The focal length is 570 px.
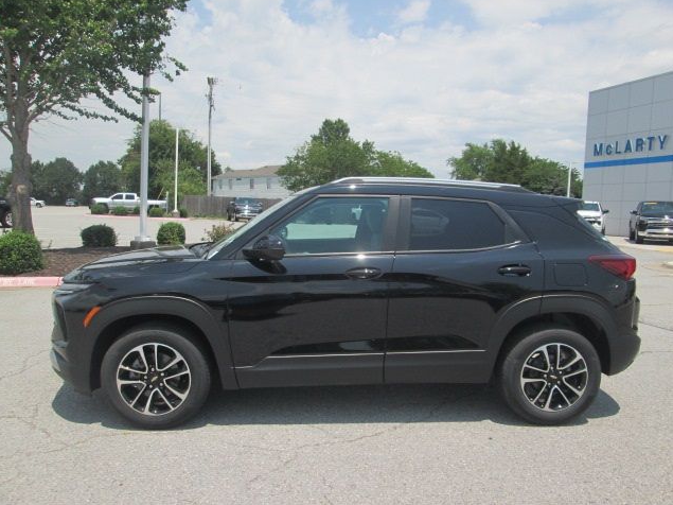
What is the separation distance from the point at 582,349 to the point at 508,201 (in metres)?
1.24

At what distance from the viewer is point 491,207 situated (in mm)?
4385

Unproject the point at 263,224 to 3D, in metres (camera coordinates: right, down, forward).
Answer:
(-0.55, -0.21, 4.24)

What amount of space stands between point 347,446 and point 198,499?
3.62 ft

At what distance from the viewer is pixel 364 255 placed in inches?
163

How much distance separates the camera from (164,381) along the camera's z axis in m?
4.07

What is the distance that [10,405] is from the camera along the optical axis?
452 centimetres

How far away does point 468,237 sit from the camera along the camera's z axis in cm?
428

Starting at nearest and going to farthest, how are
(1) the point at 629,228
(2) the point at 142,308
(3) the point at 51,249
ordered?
(2) the point at 142,308
(3) the point at 51,249
(1) the point at 629,228

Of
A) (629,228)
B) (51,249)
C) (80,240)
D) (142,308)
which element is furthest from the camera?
(629,228)

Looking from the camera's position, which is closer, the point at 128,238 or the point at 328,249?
the point at 328,249

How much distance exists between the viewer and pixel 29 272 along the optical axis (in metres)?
10.7

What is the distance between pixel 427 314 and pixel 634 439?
171 cm

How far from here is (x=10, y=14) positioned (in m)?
11.4

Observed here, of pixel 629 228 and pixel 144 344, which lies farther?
pixel 629 228

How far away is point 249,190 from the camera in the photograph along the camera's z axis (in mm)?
79433

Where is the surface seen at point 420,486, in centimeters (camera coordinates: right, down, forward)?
(49, 138, 334)

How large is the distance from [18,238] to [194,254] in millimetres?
7706

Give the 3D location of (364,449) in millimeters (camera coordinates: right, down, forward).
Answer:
(187, 1331, 3844)

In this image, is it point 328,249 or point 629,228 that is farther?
point 629,228

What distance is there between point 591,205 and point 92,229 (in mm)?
22917

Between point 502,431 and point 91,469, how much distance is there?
9.26ft

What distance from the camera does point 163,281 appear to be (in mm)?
3994
